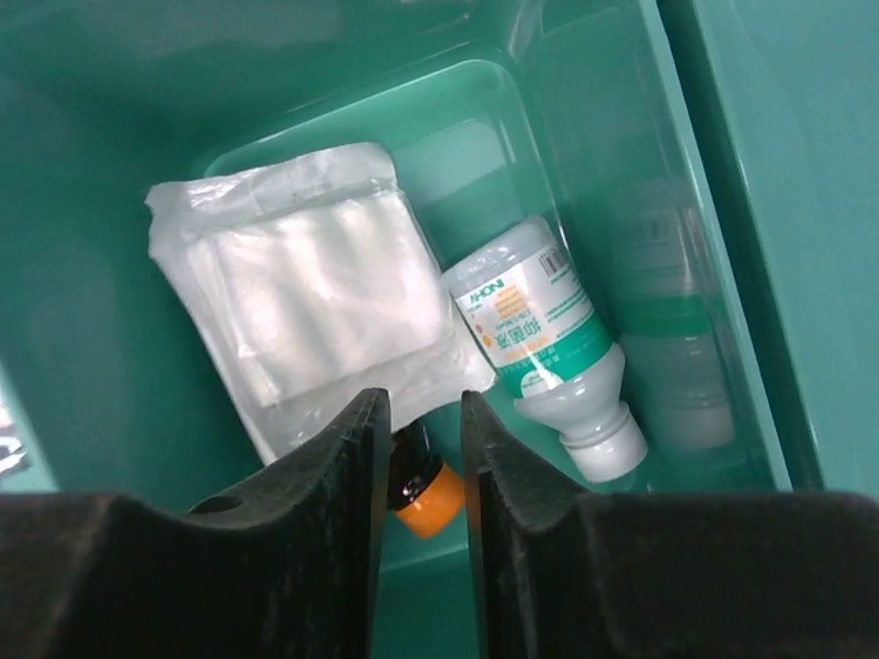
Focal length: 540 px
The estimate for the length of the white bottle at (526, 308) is 10.0cm.
